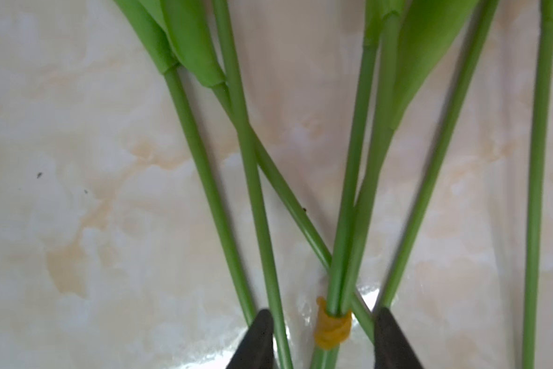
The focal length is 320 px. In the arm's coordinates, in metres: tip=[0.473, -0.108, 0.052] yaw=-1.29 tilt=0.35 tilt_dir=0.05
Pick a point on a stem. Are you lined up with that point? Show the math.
Stem: at (533, 177)
Spot straight below the gripper: (311, 266)
Gap right in the image ≈ 0.092 m
Gap up in the image ≈ 0.034 m
Image right, in the arm's axes = (cos(yaw), sin(yaw)) = (cos(-1.29), sin(-1.29)) = (0.277, -0.961)
Image up, in the arm's axes = (-sin(yaw), cos(yaw)) = (0.961, 0.277)
Move = gap right × image right + gap up × image up = 0.092 × (0.277, -0.961) + 0.034 × (0.961, 0.277) = (0.058, -0.079) m
Goal = tip + move = (0.473, -0.108) + (0.058, -0.079) = (0.531, -0.187) m
Distance to move = √(0.058² + (-0.079)²) = 0.098 m
Lined up (within 0.02 m)? 0.098 ≥ 0.02, so no
